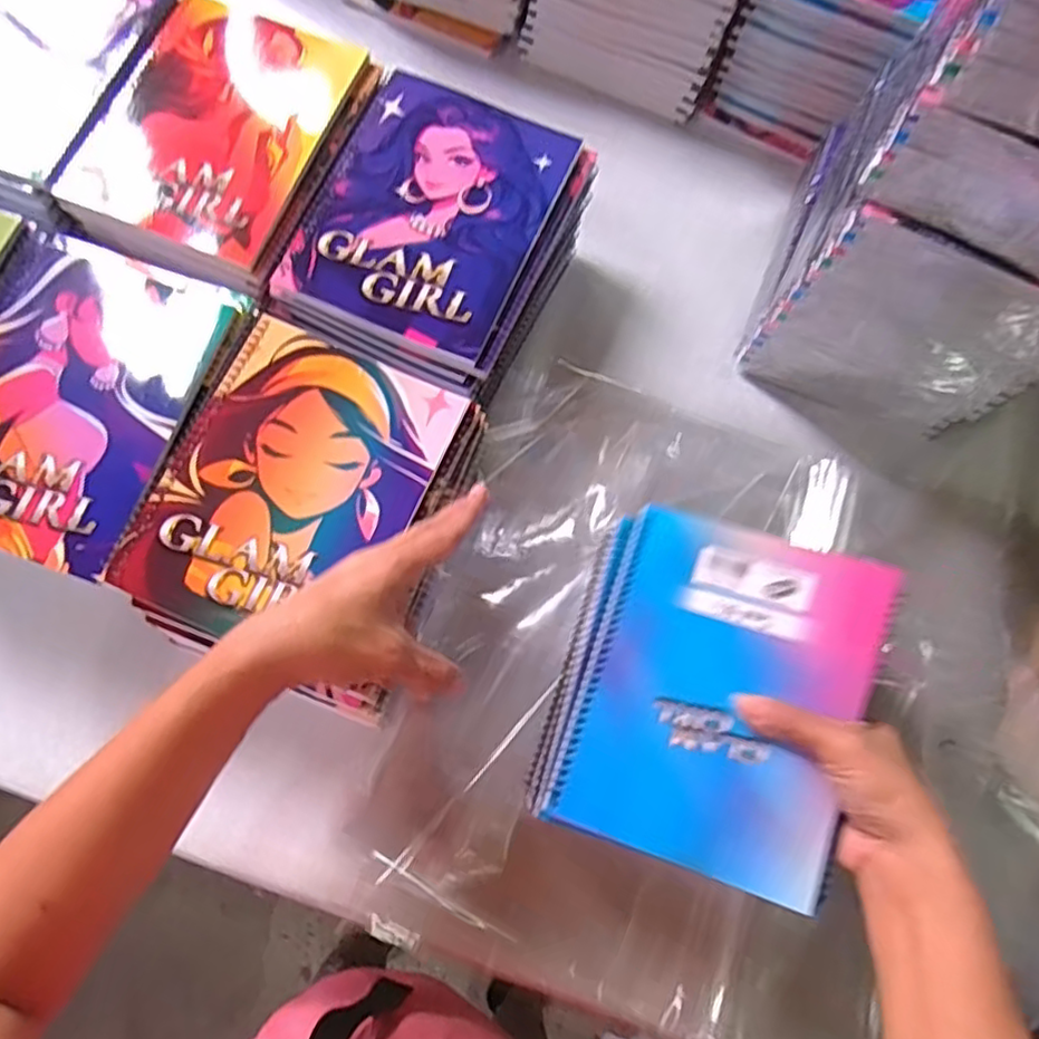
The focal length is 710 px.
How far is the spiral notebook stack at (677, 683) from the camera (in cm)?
42.9
